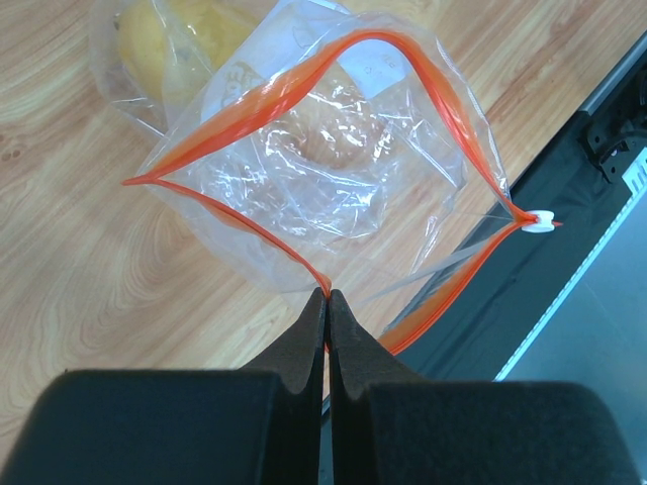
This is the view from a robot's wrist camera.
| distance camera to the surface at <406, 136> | 12.0 inches |
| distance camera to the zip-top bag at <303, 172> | 11.0 inches |
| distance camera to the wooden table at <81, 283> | 9.6 inches |
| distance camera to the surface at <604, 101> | 15.2 inches |
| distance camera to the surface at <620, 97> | 15.1 inches |
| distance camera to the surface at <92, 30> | 9.0 inches |
